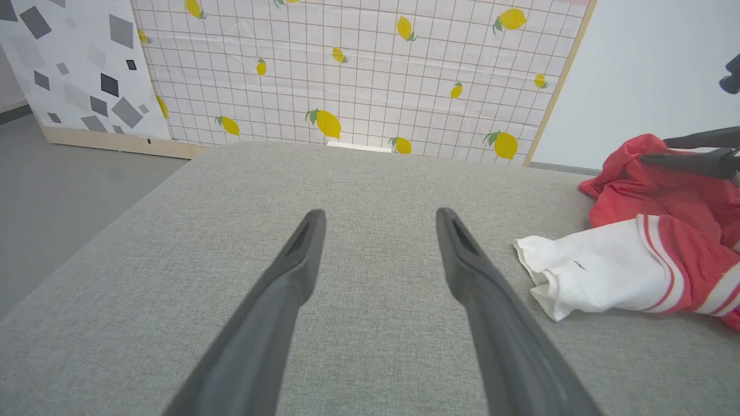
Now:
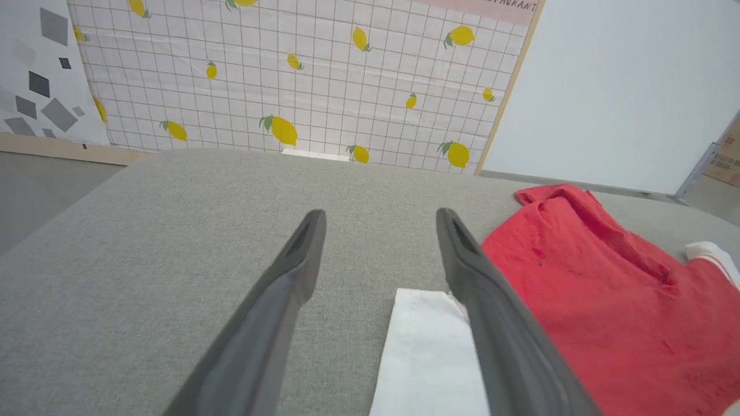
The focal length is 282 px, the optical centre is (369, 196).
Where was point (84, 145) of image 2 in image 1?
[149, 140]
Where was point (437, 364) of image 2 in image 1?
hidden
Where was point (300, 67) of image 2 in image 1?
[345, 60]
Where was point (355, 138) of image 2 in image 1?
[398, 130]
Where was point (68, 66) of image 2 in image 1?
[134, 67]
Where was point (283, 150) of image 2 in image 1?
[327, 143]
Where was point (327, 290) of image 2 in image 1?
[388, 278]
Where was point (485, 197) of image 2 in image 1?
[542, 190]
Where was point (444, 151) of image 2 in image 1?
[490, 142]
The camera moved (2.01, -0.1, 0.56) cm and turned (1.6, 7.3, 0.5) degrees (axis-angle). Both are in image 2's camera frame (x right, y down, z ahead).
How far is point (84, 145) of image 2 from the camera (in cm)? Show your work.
In image 1: (149, 140)
Lens distortion: too large to triangulate
Depth by eye ≈ 91.6 cm
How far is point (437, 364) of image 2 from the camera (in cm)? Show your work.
In image 1: hidden, so can't triangulate
Depth by eye ≈ 18.2 cm
